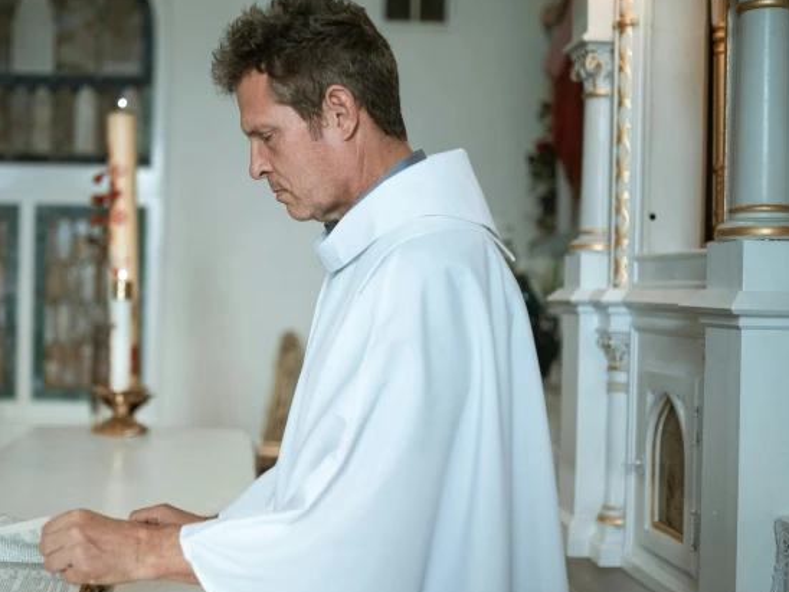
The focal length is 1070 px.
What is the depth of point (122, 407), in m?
3.213
